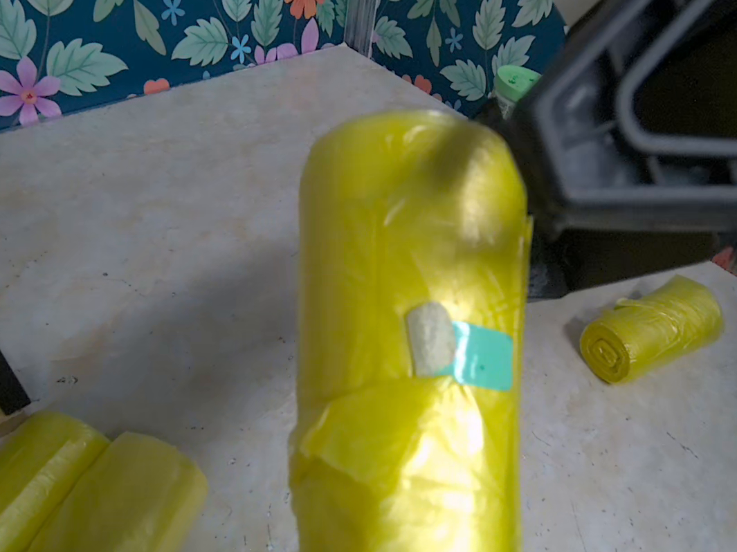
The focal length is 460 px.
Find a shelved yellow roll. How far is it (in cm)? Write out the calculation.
Position in the image: (412, 194)
Endpoints: (297, 423), (517, 431)
Apparent size = sqrt((517 - 297)^2 + (431 - 423)^2) = 220 px
True size: about 3.6 cm
Depth = focal length * true size / apparent size = 460 * 3.6 / 220 = 7.5 cm
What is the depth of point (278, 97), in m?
0.583
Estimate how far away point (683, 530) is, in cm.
32.7
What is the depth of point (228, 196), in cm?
43.9
